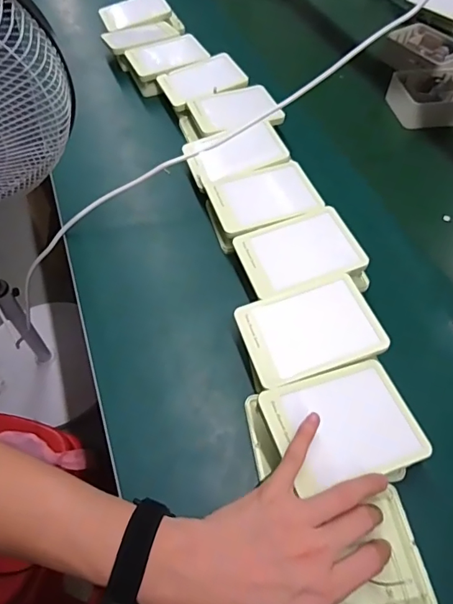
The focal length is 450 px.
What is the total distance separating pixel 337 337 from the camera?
46.9 cm

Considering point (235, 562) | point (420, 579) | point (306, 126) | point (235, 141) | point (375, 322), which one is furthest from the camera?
point (306, 126)

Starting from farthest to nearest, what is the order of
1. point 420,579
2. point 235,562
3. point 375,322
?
point 375,322, point 420,579, point 235,562

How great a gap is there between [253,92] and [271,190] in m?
0.171

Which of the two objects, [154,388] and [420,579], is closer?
[420,579]

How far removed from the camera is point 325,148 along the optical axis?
0.719 meters

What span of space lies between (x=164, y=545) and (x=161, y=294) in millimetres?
300

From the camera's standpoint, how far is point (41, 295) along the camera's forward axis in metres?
1.315

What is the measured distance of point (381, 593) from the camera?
1.225 feet

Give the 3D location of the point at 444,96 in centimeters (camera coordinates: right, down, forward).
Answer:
(37.7, -35.7, 76.7)

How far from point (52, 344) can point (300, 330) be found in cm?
96.1

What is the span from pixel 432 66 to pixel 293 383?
697mm

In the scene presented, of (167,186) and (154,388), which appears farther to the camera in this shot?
(167,186)

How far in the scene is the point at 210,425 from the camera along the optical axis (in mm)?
473

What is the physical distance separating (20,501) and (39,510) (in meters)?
0.015

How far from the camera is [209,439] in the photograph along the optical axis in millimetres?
464

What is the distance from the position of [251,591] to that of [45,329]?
1.089m

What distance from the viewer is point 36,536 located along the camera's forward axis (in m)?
0.315

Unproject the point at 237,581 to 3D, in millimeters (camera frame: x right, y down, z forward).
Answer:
(7, 194, 321)

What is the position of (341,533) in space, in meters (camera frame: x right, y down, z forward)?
(0.086, 0.173, 0.347)

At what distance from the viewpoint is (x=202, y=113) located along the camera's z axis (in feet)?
2.272

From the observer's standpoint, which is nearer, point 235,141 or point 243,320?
point 243,320

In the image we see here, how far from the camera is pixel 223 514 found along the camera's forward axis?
0.344 metres
